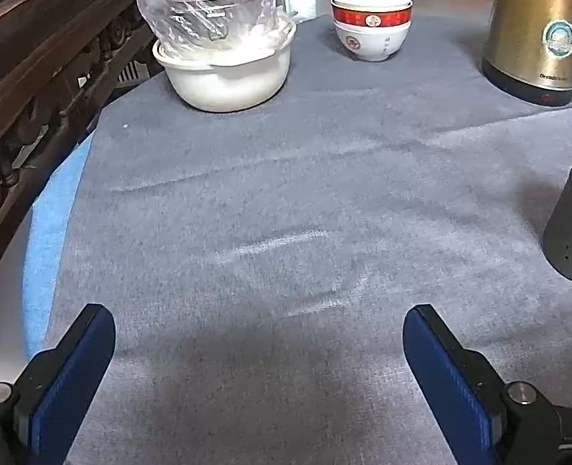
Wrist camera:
Input: Which is closer: the surface at (228, 425), the surface at (214, 136)?
Output: the surface at (228, 425)
Input: Determine the distance from the surface at (123, 181) to the surface at (228, 425). (Unit: centimetres)
Output: 28.1 centimeters
Input: Which one is deeper in the image, the surface at (123, 181) or the surface at (312, 9)?
Output: the surface at (312, 9)
Input: depth of the surface at (181, 143)
(Unit: centimetres)
Output: 45.0 centimeters
Input: Find the real distance, not the image one, between the surface at (67, 147) and the surface at (423, 113). (Unit: centimetres)
Output: 45.6 centimeters
Input: I'd like the distance from the camera to the surface at (423, 113). (Unit: centimetres)
Output: 45.5 centimeters
Input: I'd like the distance from the camera to the surface at (67, 147). (Unit: centimetres)
Output: 47.9 centimeters
